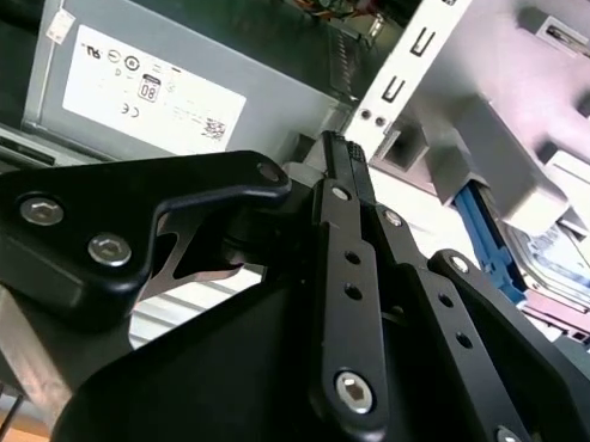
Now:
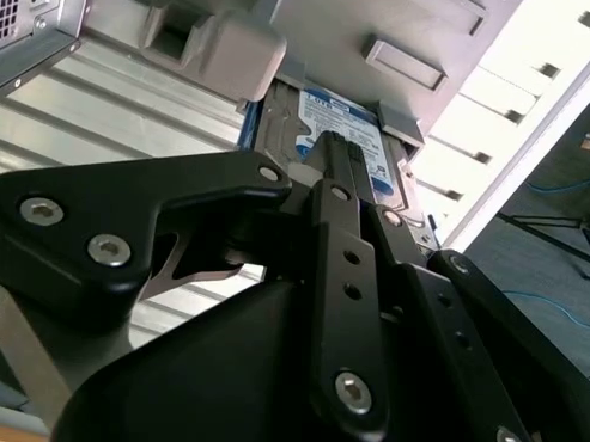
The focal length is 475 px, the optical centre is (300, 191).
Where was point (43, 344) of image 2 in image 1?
on the gripper
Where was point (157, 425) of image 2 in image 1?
on the gripper
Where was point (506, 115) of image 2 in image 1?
out of view
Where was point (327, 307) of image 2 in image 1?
on the gripper
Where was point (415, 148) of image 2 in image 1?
[583, 236]
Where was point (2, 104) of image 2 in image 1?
hidden
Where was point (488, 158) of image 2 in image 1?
out of view
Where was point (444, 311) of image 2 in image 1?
on the gripper
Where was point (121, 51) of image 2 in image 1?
hidden
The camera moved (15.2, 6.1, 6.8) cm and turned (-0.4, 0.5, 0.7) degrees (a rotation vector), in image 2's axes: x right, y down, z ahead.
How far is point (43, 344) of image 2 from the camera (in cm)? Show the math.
In image 1: it moves with the camera, so can't triangulate
Depth by eye ≈ 6.8 cm
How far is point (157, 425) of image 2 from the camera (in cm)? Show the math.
In image 1: it moves with the camera, so can't triangulate
Depth by eye ≈ 5.6 cm
